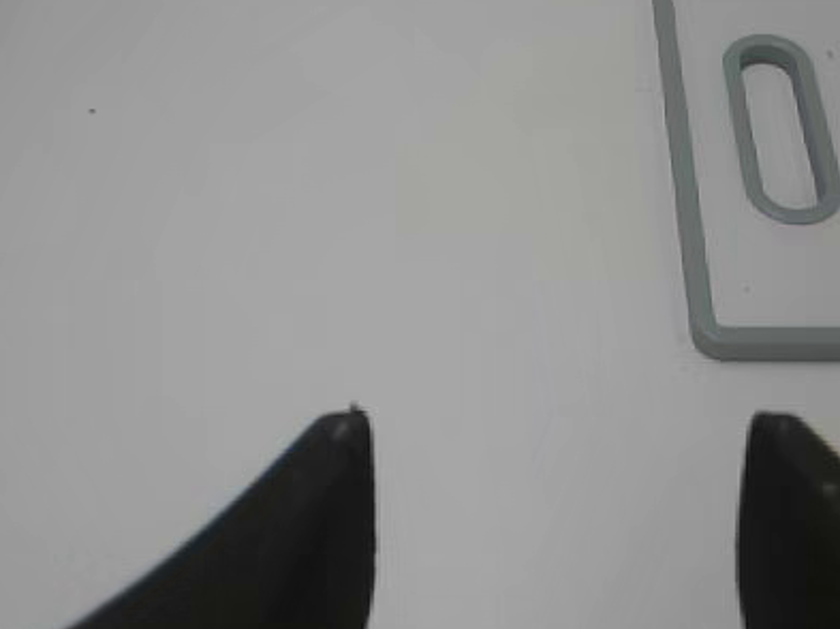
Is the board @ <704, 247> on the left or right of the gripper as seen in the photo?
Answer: right
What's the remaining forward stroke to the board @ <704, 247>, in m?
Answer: Estimated 0.282 m.
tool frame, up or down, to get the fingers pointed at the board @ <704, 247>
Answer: It's down.
